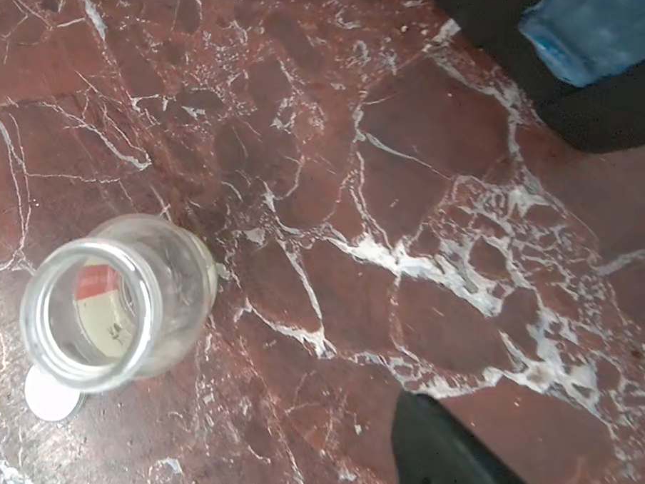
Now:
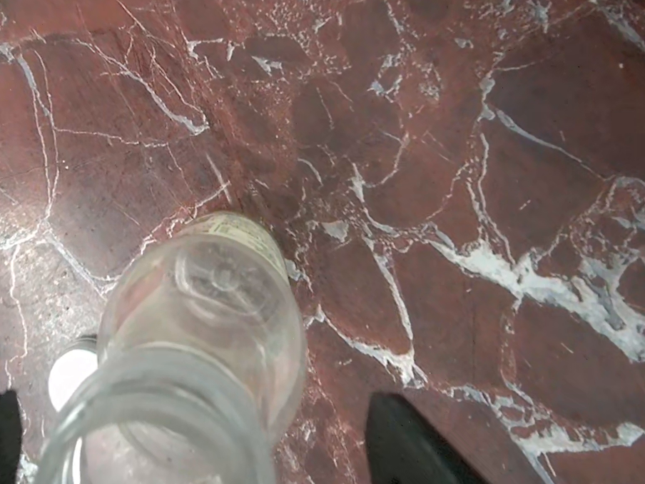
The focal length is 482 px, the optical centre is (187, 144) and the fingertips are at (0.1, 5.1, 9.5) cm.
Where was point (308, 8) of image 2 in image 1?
[222, 68]
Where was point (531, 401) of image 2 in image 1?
[416, 358]
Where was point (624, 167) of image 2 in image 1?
[461, 168]
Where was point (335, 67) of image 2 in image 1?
[245, 110]
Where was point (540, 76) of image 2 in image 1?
[394, 105]
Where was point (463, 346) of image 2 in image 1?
[360, 319]
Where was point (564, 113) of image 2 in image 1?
[415, 132]
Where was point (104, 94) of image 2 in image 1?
[66, 143]
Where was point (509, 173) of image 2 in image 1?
[380, 180]
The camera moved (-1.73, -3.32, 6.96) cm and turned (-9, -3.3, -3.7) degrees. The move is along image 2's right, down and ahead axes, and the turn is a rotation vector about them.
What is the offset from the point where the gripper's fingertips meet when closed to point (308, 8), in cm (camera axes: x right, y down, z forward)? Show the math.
Same point in image 1: (222, 68)
Lens distortion: small
Corrected for the turn = (222, 68) rotated by (9, 3.3, 3.7) degrees = (260, -9)
Parallax in x = 260 - 308 = -48 px
Pixels from centre = 260 - 187 = 73 px
Depth = (focal length · move right - pixels from centre · move ahead) / parallax = (482 · (-1.73) - 73 · 6.96) / (-48) = (-833.86 - 508.08) / (-48) = -1341.94 / (-48) = 28.0 cm
Right of the camera ≈ 7.0 cm
Down from the camera ≈ -7.3 cm
From the fingertips = (right, down, depth) - fingertips = (7.0, -7.3, 28.0) - (0.1, 5.1, 9.5) = (6.9, -12.4, 18.5) cm
If I closed now, would that point be between the fingertips? no
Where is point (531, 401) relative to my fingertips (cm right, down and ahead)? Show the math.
Same point in image 1: (416, 358)
Lens distortion: small
Corrected for the turn = (416, 358) rotated by (9, 3.3, 3.7) degrees = (425, 292)
Parallax in y = 292 - 401 = -109 px
Pixels from centre = 292 - 144 = 148 px
Depth = (focal length · move down - pixels from centre · move ahead) / parallax = (482 · (-3.32) - 148 · 6.96) / (-109) = (-1600.24 - 1030.08) / (-109) = -2630.32 / (-109) = 24.1 cm
Right of the camera ≈ 17.2 cm
Down from the camera ≈ 12.0 cm
From the fingertips = (right, down, depth) - fingertips = (17.2, 12.0, 24.1) - (0.1, 5.1, 9.5) = (17.1, 6.9, 14.6) cm
If I closed now, would that point be between the fingertips? no
